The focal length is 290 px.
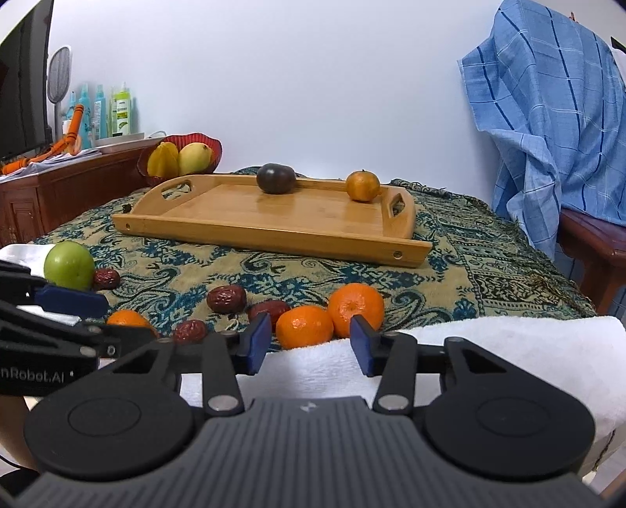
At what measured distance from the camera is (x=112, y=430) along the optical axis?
4.0 cm

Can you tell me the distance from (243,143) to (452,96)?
0.621 m

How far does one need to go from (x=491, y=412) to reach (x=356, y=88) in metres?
0.809

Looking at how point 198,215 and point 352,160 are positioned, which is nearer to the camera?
point 198,215

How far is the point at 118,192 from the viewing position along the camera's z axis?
0.620 meters

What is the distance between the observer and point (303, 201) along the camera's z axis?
43.7cm

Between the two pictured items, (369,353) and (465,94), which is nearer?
(369,353)

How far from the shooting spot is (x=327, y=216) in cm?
37.3

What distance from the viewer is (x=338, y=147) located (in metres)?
0.773

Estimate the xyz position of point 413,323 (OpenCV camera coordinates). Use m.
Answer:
(0.077, 0.055, 0.204)

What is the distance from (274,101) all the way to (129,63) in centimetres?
62.1

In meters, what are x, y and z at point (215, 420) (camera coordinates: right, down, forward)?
(-0.019, 0.035, 0.050)

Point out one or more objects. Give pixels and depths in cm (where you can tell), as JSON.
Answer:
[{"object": "wooden tray", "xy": [274, 238], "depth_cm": 28.6}, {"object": "white towel", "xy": [522, 344], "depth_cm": 15.7}, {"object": "wooden sideboard", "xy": [58, 183]}]

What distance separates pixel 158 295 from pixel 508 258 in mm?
393

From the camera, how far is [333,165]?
0.795 meters

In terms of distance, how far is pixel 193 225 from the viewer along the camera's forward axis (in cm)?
29.9

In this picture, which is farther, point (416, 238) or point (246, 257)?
point (416, 238)

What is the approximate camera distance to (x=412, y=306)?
0.222m
